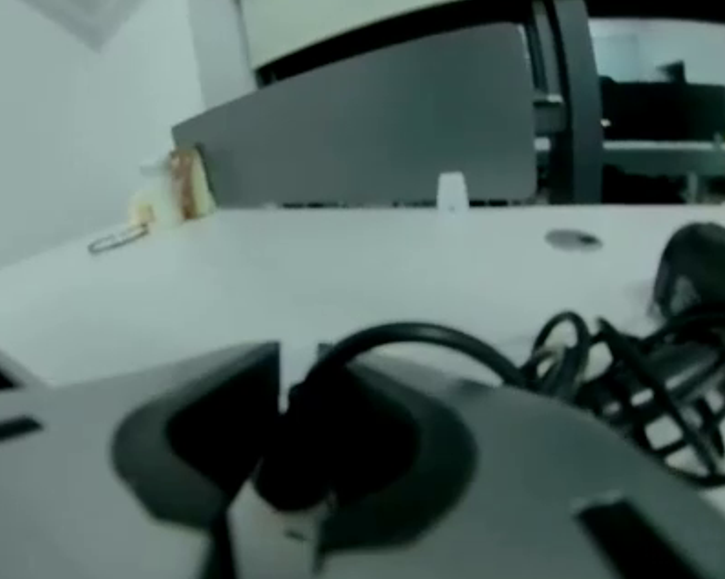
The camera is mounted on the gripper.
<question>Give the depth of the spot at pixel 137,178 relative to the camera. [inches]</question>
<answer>34.5 in.</answer>
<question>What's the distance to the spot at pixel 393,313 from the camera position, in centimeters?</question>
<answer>23.1 cm.</answer>
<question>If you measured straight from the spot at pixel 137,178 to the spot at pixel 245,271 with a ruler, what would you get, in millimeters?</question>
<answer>1101 mm.</answer>
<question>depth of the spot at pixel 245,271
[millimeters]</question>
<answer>315 mm.</answer>
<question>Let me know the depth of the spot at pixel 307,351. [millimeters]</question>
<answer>199 mm.</answer>
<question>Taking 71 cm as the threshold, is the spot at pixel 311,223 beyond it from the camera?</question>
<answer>Nope.</answer>
